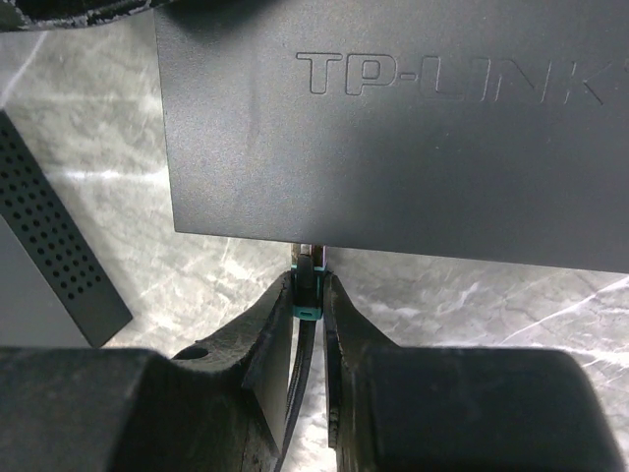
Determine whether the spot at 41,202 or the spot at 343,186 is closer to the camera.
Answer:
the spot at 343,186
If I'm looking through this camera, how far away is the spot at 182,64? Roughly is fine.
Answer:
around 11cm
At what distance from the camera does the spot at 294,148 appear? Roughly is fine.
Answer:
around 11cm
